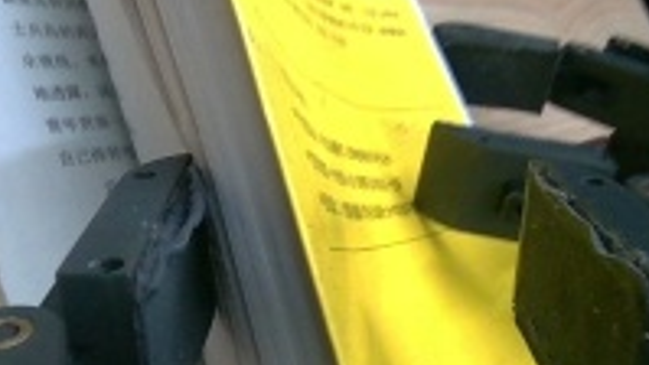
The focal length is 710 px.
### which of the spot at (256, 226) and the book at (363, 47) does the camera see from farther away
book at (363, 47)

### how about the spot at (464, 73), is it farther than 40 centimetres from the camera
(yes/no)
No.

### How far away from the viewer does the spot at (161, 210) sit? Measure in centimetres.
8.9

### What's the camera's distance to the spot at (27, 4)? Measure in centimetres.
13.7

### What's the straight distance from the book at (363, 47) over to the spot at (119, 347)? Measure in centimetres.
12.7

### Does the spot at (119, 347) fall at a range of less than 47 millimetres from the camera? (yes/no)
No.

